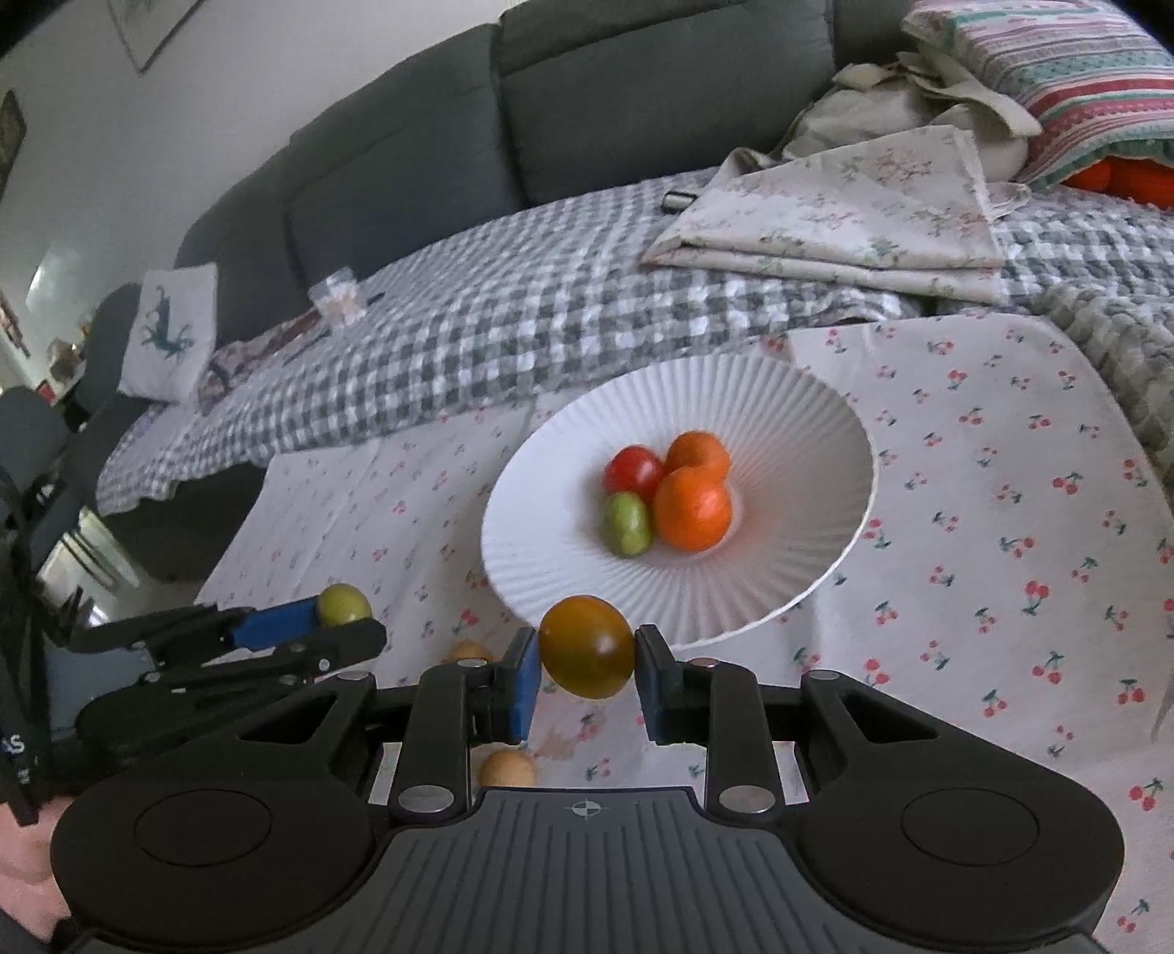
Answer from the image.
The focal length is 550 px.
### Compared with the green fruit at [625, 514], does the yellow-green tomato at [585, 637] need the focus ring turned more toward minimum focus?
Yes

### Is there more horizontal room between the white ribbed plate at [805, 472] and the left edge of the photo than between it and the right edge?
Yes

